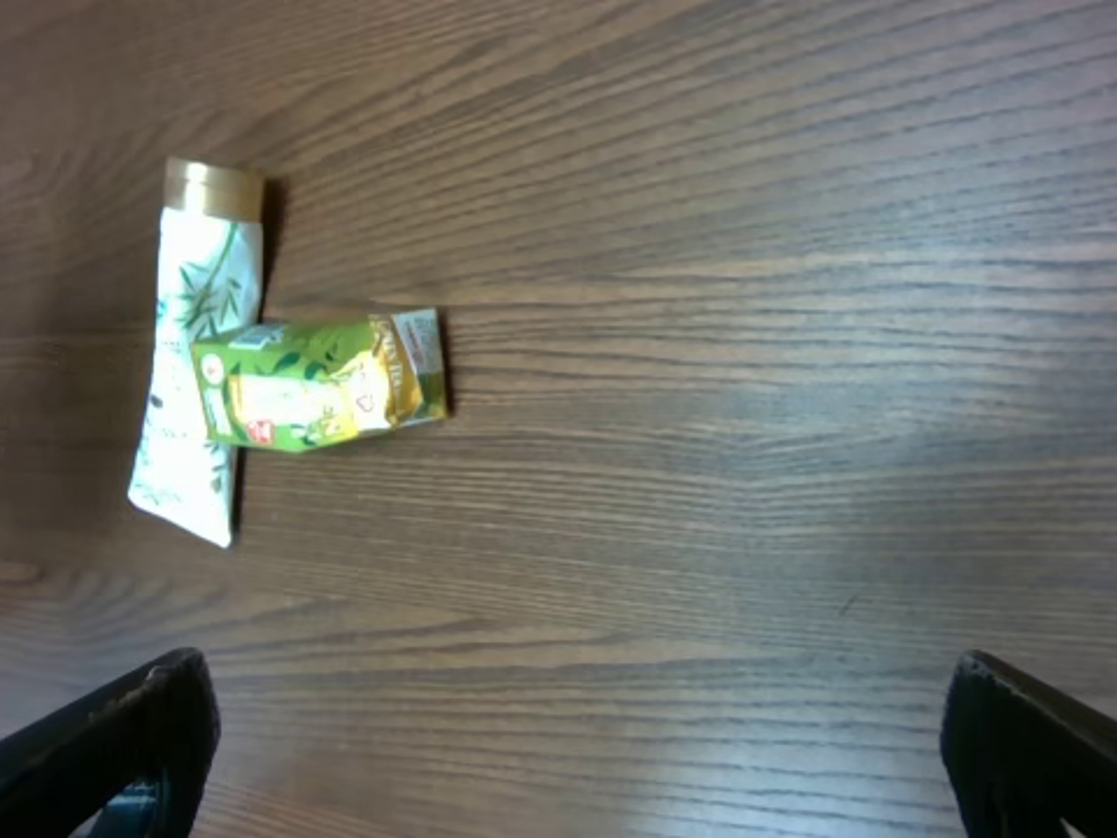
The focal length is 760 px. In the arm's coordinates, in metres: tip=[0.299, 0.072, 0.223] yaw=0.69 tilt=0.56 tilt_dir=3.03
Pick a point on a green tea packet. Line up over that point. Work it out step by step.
Green tea packet: at (310, 385)
Spot straight below the gripper: (803, 482)
Offset right in the picture ≈ -0.218 m
Offset up in the picture ≈ 0.037 m
Picture right, in the arm's axes = (cos(yaw), sin(yaw)) = (cos(0.69), sin(0.69)) = (0.771, 0.637)
Picture up, in the arm's axes = (-sin(yaw), cos(yaw)) = (-0.637, 0.771)
Move = offset right × picture right + offset up × picture up = -0.218 × (0.771, 0.637) + 0.037 × (-0.637, 0.771) = (-0.192, -0.110) m
Target = tip + move = (0.299, 0.072) + (-0.192, -0.110) = (0.107, -0.038) m
Distance to move = √((-0.192)² + (-0.110)²) = 0.221 m
Lined up before the move (within 0.02 m)? 0.221 ≥ 0.02, so no
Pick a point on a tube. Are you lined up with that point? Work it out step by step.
Tube: at (180, 489)
Spot straight below the gripper: (803, 482)
Offset right in the picture ≈ -0.345 m
Offset up in the picture ≈ -0.024 m
Picture right, in the arm's axes = (cos(yaw), sin(yaw)) = (cos(0.69), sin(0.69)) = (0.771, 0.637)
Picture up, in the arm's axes = (-sin(yaw), cos(yaw)) = (-0.637, 0.771)
Move = offset right × picture right + offset up × picture up = -0.345 × (0.771, 0.637) + (-0.024) × (-0.637, 0.771) = (-0.251, -0.238) m
Target = tip + move = (0.299, 0.072) + (-0.251, -0.238) = (0.048, -0.166) m
Distance to move = √((-0.251)² + (-0.238)²) = 0.346 m
Lined up (within 0.02 m)? 0.346 ≥ 0.02, so no
